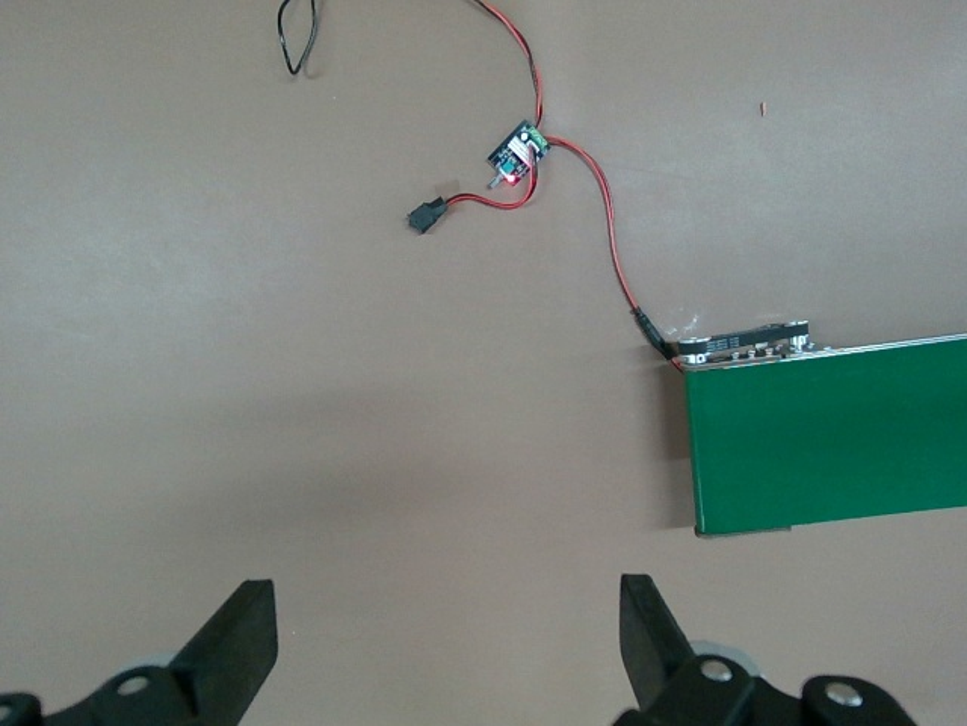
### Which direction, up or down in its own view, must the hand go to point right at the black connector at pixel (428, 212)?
up

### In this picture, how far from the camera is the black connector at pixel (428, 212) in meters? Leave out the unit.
0.544

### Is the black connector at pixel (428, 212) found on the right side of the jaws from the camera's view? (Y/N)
N.

